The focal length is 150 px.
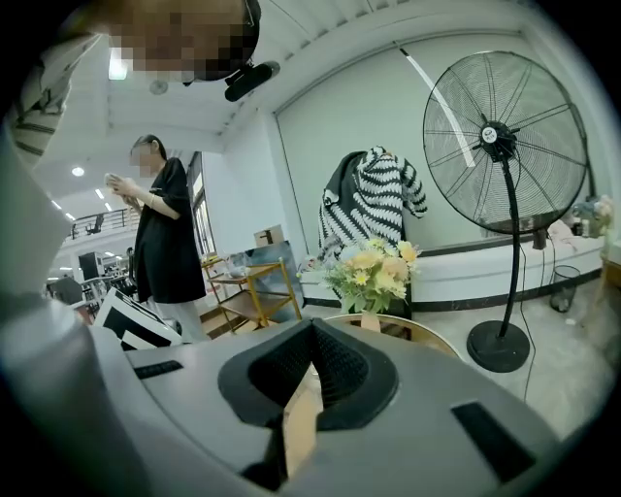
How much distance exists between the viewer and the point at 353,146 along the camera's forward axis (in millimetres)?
1177

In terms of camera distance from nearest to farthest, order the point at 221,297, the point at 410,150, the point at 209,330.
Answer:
1. the point at 410,150
2. the point at 209,330
3. the point at 221,297

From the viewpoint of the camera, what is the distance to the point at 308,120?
136.0cm

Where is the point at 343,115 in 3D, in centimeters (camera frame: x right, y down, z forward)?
(31.3, -130.3, 114.2)

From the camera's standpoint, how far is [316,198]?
1522mm

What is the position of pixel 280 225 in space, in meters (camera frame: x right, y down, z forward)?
(-0.341, -0.252, 1.620)

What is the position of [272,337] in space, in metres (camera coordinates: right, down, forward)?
(-0.021, 0.049, 0.072)

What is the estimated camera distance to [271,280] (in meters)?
1.284

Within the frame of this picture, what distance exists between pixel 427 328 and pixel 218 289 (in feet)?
6.970

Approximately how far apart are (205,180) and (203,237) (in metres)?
2.235

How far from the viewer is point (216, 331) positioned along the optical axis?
48.66 inches

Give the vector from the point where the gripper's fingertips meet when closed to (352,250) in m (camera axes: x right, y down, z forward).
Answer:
(0.115, -0.046, 0.269)

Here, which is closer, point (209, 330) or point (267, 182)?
point (209, 330)

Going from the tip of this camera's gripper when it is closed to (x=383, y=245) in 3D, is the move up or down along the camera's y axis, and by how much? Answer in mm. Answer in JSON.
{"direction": "up", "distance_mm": 60}

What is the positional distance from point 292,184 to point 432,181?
56.05 inches

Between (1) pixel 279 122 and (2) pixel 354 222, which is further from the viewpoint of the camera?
(1) pixel 279 122

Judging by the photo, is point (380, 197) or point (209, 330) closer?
point (380, 197)

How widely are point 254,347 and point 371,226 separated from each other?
0.644 metres

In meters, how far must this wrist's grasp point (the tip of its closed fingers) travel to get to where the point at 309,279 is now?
1.497

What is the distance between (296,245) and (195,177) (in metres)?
4.847

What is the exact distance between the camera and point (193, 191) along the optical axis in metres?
4.114

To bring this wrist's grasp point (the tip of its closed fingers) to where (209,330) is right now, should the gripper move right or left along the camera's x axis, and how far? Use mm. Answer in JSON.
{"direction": "left", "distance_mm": 1039}

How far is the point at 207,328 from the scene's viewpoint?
1252 millimetres

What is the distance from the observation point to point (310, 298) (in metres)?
1.623

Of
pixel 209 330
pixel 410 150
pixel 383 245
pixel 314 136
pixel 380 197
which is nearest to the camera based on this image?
pixel 383 245

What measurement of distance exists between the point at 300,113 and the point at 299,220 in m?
1.330

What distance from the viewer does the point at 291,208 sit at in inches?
64.67
